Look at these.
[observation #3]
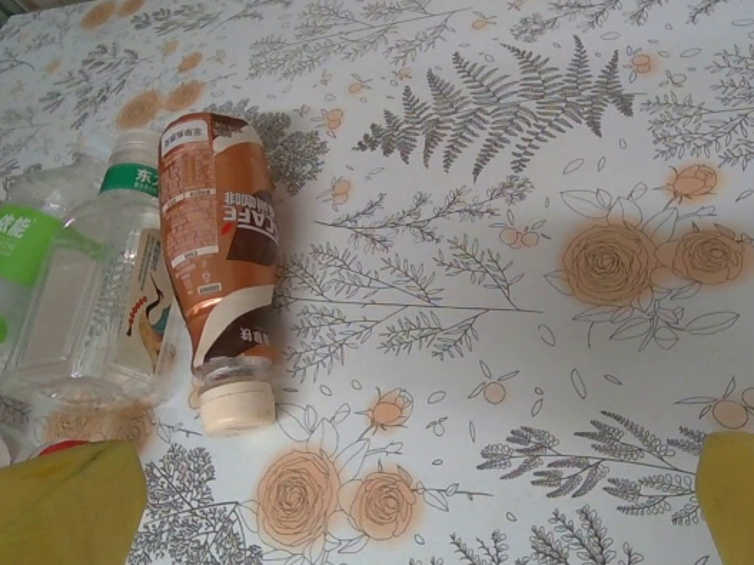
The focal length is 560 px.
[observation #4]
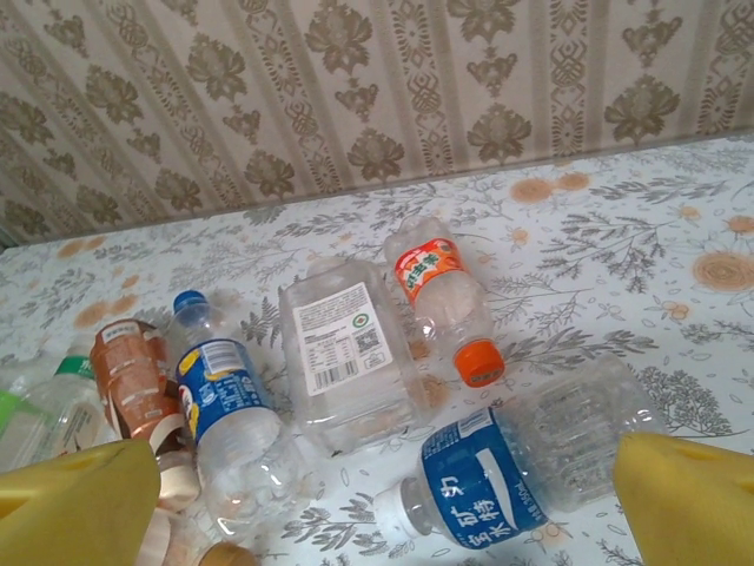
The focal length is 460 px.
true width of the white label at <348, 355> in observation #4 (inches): 2.3
